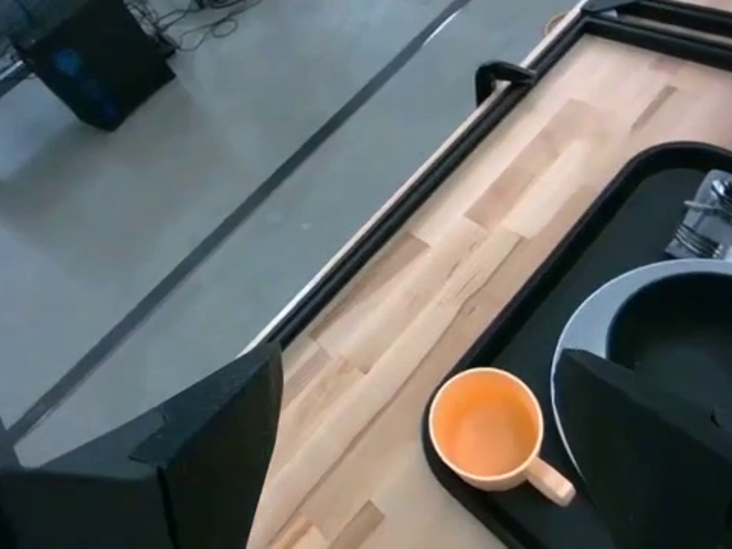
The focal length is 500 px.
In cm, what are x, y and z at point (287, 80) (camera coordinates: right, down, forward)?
(-36.0, -89.4, 228.0)

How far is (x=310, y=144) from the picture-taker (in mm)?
2017

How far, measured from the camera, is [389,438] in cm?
48.3

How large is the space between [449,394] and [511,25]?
2035 mm

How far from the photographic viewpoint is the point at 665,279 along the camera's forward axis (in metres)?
0.402

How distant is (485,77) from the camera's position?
26.19 inches

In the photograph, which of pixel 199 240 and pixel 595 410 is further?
pixel 199 240

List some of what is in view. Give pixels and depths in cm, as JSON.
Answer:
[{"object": "cup", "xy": [487, 430], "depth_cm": 42.7}]

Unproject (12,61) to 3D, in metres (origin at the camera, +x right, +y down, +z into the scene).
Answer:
(-1.749, -1.054, 2.458)

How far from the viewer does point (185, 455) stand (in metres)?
0.063

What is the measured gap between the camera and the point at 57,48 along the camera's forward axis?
2.149 metres

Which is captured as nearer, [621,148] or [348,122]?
[621,148]

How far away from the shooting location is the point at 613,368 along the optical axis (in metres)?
0.091

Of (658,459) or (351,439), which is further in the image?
(351,439)

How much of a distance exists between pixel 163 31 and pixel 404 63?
153.4 centimetres

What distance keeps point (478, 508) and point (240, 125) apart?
210.4 cm

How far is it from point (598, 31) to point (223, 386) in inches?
30.06

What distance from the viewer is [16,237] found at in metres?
2.301
